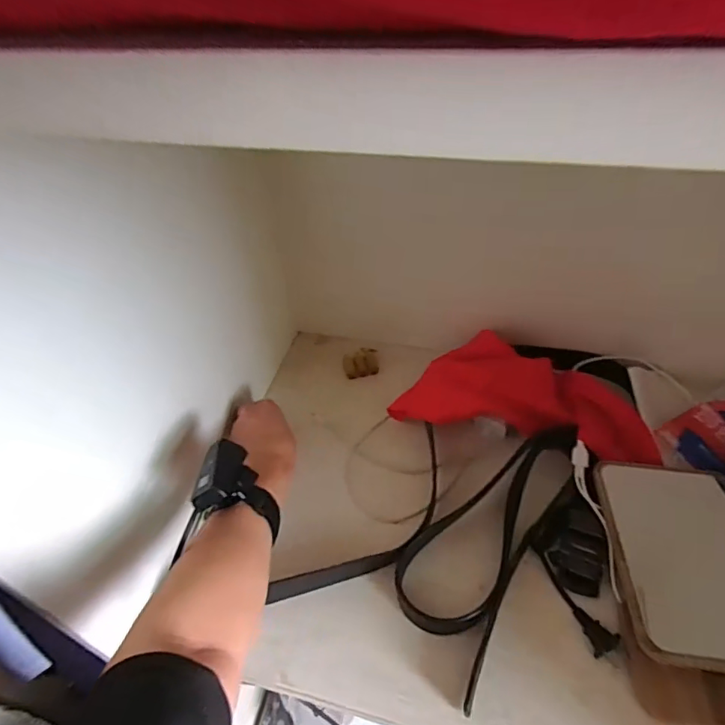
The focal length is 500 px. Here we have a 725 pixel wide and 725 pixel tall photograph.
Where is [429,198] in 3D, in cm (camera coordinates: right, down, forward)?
(9.3, -22.6, 69.0)

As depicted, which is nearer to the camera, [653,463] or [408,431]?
[653,463]

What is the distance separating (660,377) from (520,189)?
309 millimetres

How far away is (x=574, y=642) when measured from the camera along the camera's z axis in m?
0.466

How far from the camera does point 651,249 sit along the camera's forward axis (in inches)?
25.47

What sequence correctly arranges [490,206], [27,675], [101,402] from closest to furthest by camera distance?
[101,402]
[27,675]
[490,206]

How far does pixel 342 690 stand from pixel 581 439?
0.363 meters

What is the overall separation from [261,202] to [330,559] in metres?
0.410

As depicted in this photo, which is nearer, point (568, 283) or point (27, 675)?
point (27, 675)

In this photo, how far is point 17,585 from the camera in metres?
0.369

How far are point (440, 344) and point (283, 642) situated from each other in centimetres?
46.9

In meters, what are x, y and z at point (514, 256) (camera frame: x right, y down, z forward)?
(0.222, -0.154, 0.726)

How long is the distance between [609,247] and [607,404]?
22.0 cm

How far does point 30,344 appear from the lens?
0.392 meters

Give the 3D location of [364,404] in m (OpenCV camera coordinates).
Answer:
(0.003, 0.058, 0.694)

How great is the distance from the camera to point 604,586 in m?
0.491

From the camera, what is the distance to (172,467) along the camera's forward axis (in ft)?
1.648

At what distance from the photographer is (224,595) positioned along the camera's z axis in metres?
0.369

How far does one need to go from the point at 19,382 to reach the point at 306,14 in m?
0.548

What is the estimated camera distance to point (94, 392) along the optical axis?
1.496 feet

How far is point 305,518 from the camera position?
55.0 cm

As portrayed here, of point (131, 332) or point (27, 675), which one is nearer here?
point (131, 332)

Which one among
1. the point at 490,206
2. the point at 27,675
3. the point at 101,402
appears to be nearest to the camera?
the point at 101,402
